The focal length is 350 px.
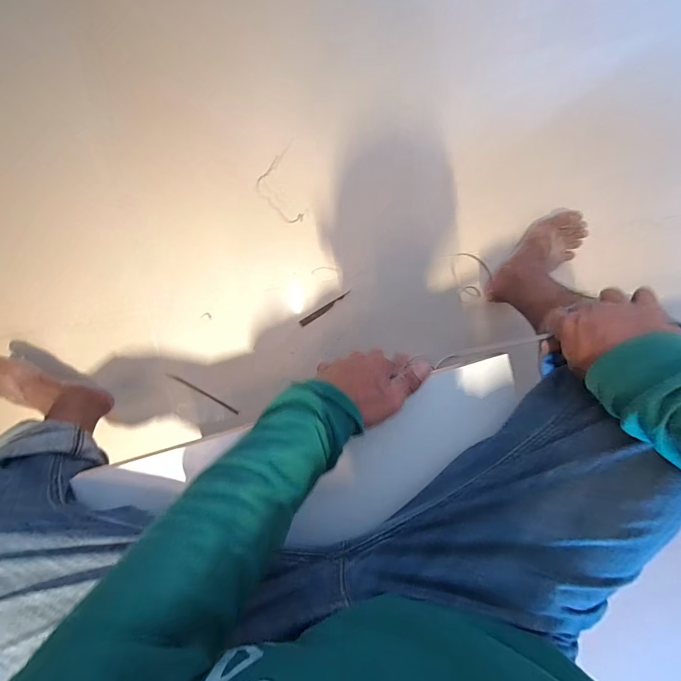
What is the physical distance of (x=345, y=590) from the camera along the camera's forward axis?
320mm

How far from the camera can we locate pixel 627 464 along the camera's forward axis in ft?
1.006

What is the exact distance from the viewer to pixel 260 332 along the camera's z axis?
76.3 cm

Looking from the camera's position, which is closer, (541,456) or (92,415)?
(541,456)

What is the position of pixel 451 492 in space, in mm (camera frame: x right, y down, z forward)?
(116, 159, 369)

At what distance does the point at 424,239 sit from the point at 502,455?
0.508 m

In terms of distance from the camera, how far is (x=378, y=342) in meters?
0.790

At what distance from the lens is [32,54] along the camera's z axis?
995 millimetres

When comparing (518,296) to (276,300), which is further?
(276,300)

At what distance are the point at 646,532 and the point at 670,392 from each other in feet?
0.429

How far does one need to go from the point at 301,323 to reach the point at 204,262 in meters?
0.238

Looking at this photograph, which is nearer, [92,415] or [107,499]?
[107,499]

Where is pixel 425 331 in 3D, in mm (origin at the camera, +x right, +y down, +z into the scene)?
(189, -21, 791)

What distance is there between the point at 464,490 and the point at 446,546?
0.057 m

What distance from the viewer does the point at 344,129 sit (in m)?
0.703

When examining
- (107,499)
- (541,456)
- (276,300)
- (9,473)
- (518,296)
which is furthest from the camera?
(276,300)

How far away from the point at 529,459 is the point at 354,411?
177 millimetres

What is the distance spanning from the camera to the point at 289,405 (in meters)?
0.336

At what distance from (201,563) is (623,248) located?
129.1cm

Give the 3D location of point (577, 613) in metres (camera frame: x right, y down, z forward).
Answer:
(0.206, 0.237, 0.308)

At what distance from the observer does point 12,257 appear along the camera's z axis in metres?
0.954

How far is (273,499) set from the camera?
27.2cm

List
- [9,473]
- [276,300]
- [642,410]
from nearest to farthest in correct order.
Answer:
[642,410] < [9,473] < [276,300]
